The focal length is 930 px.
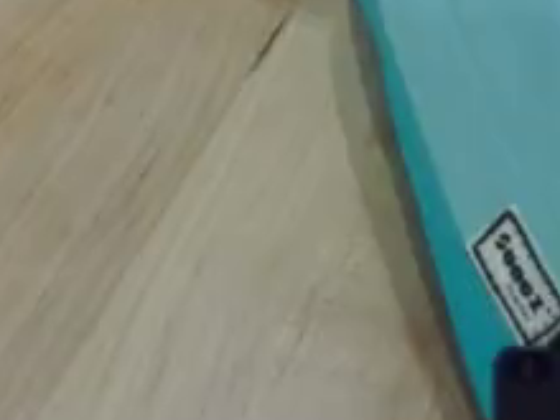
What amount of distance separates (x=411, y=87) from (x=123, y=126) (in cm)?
9.2

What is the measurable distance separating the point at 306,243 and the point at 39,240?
74mm

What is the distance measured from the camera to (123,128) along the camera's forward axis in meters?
0.306

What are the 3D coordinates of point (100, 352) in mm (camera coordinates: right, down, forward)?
(-46, 38, 259)

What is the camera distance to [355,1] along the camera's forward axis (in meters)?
0.348

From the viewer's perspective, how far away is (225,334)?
264 mm

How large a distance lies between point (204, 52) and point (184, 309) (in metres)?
0.101

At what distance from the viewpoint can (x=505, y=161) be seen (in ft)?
0.763

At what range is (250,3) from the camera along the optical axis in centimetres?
34.4

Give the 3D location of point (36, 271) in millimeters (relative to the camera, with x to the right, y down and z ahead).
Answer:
(-64, 17, 273)

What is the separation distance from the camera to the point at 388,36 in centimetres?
29.1

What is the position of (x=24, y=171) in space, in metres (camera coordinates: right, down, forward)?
(-0.072, -0.011, 0.293)

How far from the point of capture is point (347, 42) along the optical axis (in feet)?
1.102

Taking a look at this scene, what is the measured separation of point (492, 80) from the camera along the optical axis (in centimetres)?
24.2

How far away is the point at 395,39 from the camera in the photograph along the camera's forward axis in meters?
0.287
